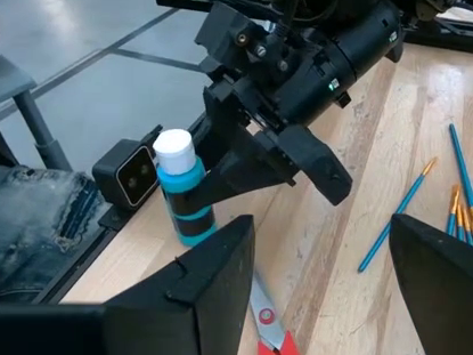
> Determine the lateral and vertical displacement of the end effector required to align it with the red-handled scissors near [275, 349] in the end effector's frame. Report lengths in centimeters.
left by 1.8 cm / down by 14.9 cm
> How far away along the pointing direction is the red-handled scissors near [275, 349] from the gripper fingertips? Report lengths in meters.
0.092 m
